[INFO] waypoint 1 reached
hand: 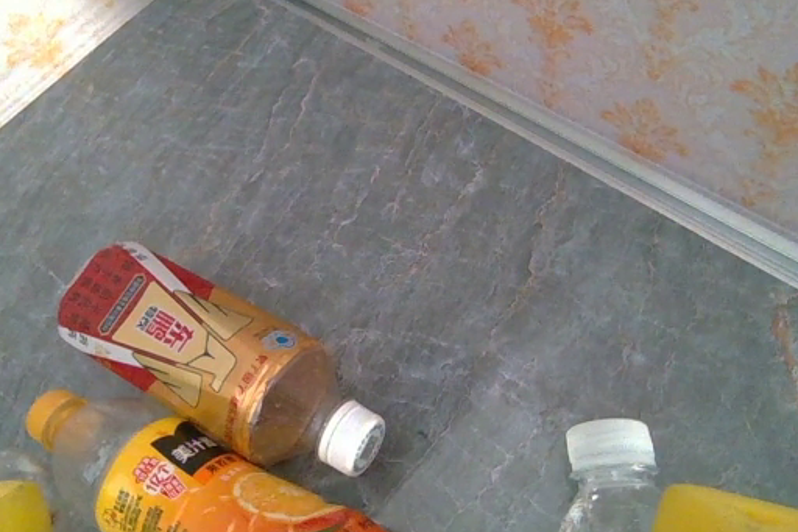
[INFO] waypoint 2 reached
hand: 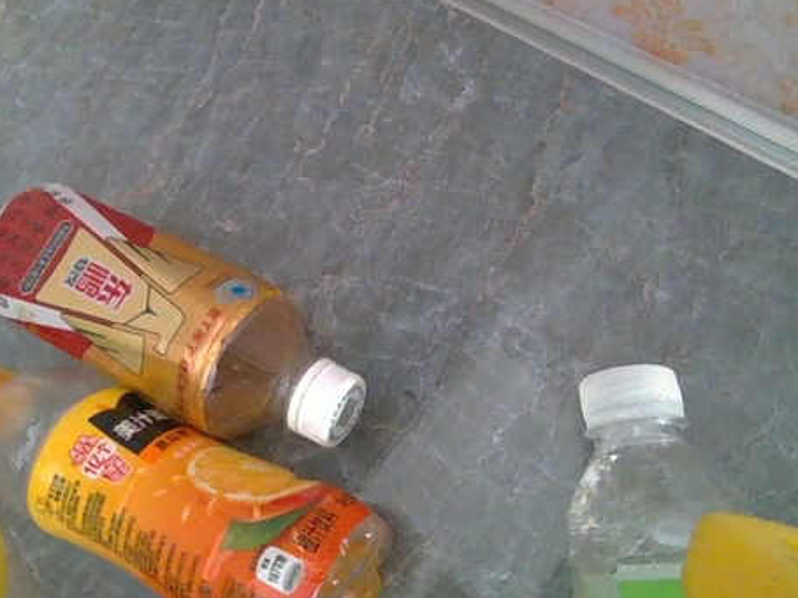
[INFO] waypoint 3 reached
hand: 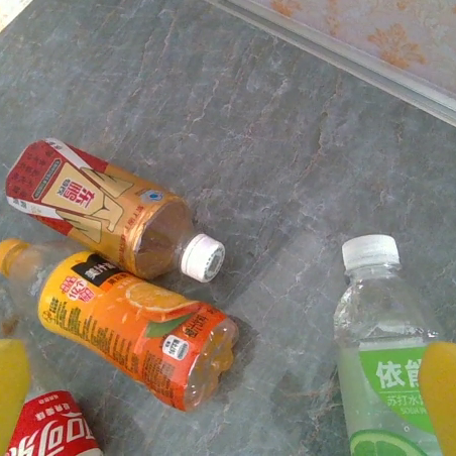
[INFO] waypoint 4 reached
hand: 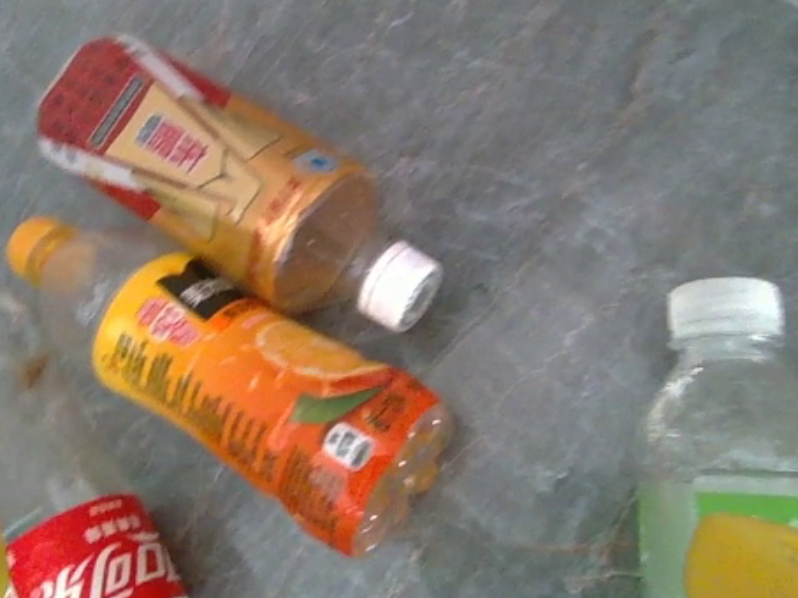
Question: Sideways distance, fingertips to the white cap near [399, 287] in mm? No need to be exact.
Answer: Right 20 millimetres.

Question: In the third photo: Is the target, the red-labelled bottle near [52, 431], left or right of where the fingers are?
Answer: Left.

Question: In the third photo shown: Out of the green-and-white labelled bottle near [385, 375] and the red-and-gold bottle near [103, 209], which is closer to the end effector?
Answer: The green-and-white labelled bottle.

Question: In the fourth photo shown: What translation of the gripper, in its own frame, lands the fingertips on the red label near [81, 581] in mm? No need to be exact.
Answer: Left 90 millimetres; down 121 millimetres; forward 97 millimetres.

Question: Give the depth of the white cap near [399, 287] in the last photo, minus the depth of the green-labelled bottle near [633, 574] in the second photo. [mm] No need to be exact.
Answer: 50 millimetres.

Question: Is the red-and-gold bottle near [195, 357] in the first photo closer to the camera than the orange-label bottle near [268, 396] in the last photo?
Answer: No.

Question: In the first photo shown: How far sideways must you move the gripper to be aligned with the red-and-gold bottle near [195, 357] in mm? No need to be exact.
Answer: Left 71 millimetres.

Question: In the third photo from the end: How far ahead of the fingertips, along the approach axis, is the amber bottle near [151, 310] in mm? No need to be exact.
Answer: 164 millimetres.

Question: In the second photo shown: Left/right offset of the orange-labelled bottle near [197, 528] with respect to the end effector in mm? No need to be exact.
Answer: Left 49 millimetres.

